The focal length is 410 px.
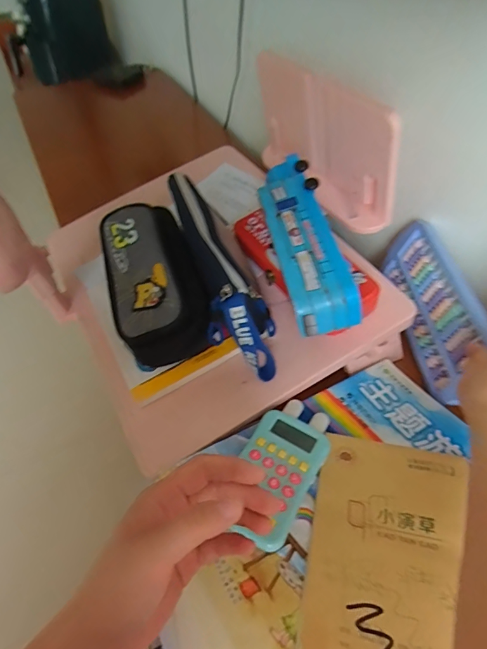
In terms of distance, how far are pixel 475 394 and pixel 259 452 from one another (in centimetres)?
18.6

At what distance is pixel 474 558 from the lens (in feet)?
0.79

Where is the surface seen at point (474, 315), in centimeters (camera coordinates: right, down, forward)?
(24.4, -0.9, 43.2)

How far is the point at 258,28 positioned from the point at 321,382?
67.8 cm

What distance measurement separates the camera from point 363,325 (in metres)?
0.45

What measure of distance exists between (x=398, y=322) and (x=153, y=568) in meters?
0.35

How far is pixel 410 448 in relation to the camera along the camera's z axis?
39.7cm

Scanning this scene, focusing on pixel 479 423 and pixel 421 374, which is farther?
pixel 421 374

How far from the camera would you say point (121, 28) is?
60.88 inches

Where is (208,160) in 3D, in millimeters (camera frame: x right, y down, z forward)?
(-59, -276, 685)

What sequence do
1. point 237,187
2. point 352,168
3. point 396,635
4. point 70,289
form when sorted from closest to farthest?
point 396,635, point 352,168, point 70,289, point 237,187

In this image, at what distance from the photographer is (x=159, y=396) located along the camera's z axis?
17.03 inches

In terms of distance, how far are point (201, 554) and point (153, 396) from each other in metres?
0.19

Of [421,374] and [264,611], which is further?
[421,374]

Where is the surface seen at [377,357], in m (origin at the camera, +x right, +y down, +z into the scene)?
(0.157, 0.038, 0.477)

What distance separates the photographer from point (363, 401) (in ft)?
1.45

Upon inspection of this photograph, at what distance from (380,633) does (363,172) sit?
438 millimetres

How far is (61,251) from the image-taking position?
2.107ft

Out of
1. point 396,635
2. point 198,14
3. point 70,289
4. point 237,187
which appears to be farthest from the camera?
point 198,14

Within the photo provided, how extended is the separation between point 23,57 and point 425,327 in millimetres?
1750

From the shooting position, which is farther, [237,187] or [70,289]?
[237,187]

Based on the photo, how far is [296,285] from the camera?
38.7 centimetres

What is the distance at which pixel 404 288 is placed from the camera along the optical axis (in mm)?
554
